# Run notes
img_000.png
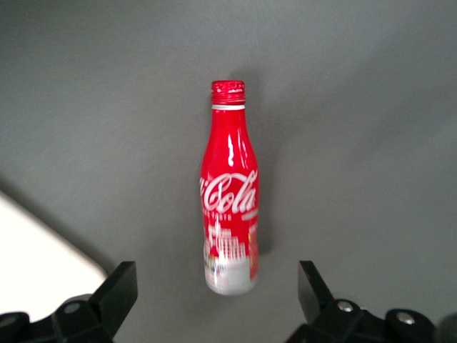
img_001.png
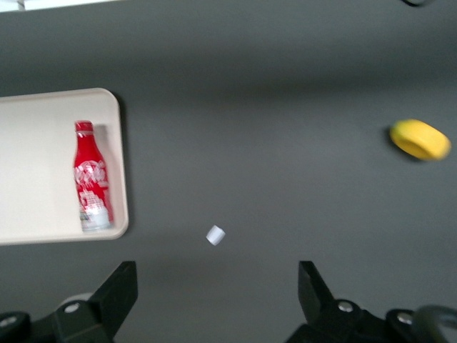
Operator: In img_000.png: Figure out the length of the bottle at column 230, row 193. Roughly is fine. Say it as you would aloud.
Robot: seven inches
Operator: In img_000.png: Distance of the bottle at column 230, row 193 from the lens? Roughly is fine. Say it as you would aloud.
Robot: eight inches
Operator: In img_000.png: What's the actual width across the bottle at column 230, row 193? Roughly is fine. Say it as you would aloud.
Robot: two inches
